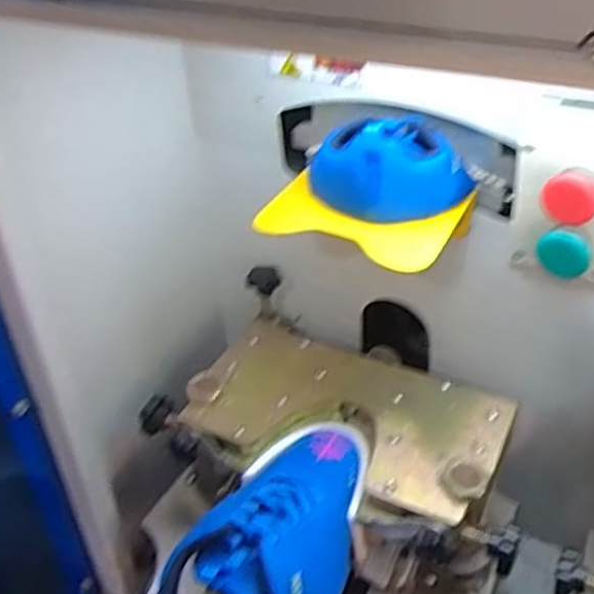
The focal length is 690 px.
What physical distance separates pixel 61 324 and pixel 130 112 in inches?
7.25

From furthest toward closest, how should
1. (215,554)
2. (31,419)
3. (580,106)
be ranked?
(31,419) > (215,554) > (580,106)

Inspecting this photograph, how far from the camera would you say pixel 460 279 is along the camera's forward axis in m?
0.630

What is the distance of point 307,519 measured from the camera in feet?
1.823

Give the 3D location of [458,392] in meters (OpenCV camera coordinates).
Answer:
(0.151, 0.086, 0.645)

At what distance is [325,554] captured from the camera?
555 millimetres

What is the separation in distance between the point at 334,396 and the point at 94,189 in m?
0.283

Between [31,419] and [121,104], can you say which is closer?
[121,104]

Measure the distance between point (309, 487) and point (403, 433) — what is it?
3.64 inches

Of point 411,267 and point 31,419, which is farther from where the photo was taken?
point 31,419

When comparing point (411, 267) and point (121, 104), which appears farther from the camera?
point (121, 104)

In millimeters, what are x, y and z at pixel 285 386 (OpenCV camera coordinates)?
(-8, 80, 669)

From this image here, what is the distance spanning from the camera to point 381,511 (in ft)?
1.891

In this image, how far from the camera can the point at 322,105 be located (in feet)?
2.038

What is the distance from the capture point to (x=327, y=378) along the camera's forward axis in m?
0.675

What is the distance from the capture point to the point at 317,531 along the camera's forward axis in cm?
55.7

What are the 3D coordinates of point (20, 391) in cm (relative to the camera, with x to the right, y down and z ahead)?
(-22.1, 7.2, 60.4)

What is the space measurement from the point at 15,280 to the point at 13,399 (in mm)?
121

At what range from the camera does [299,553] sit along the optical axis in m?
0.538

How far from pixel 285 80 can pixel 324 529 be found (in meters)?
0.379

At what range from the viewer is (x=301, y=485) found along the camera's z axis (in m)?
0.580

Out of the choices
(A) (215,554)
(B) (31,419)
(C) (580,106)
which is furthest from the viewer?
(B) (31,419)

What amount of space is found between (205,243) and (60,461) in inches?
9.77
